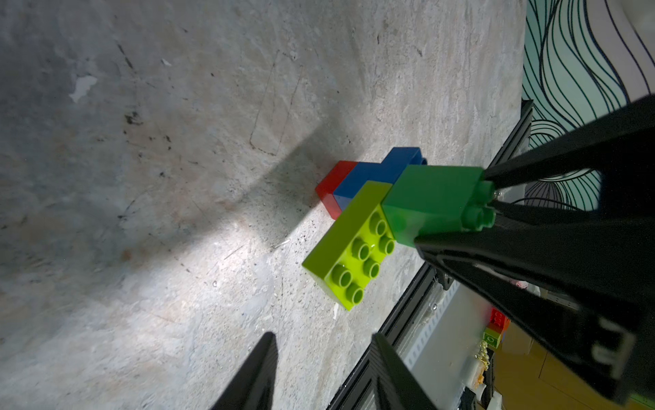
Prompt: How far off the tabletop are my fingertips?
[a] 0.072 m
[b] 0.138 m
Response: a

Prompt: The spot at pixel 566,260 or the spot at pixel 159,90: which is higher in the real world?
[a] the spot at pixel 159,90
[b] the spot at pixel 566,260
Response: b

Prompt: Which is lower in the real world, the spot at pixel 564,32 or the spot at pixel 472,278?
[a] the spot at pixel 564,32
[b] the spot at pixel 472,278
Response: a

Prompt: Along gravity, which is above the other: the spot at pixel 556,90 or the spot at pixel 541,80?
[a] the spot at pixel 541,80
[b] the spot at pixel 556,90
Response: b

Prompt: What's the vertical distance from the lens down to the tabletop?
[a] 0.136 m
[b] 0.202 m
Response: a

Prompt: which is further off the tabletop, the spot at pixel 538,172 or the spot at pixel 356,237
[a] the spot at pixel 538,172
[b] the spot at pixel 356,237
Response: a

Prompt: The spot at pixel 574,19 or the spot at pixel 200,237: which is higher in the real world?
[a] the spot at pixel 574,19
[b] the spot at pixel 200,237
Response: a

